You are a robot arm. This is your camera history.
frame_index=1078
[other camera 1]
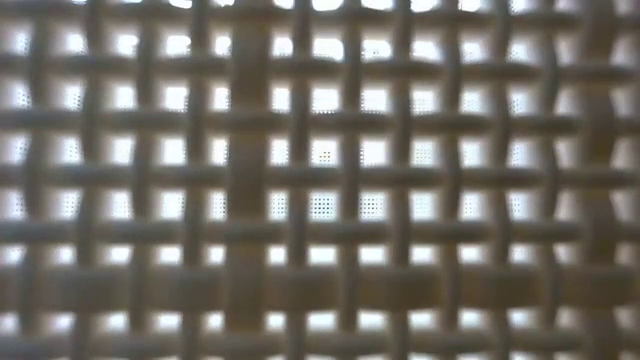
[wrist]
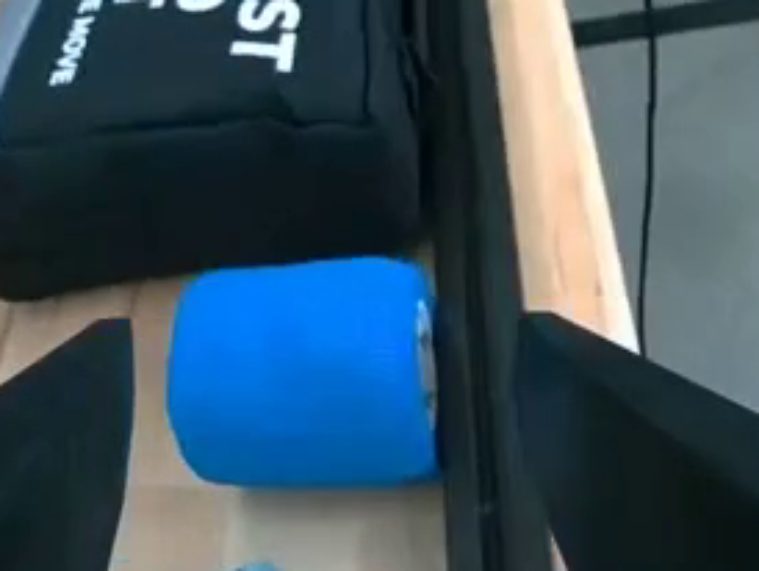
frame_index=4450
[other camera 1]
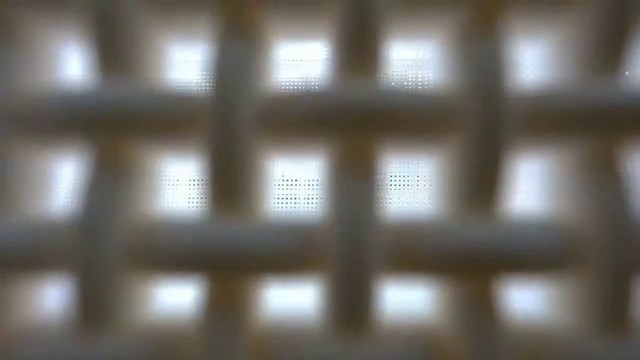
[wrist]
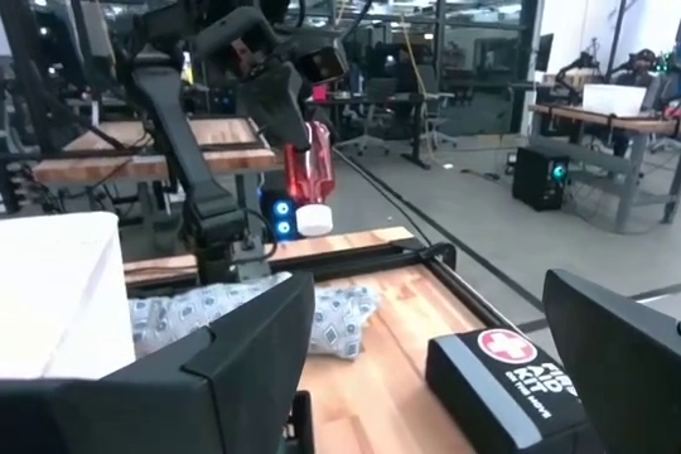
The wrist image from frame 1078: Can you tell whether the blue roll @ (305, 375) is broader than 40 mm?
Yep.

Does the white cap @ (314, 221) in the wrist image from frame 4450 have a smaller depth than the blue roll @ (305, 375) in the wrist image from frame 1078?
Nope.

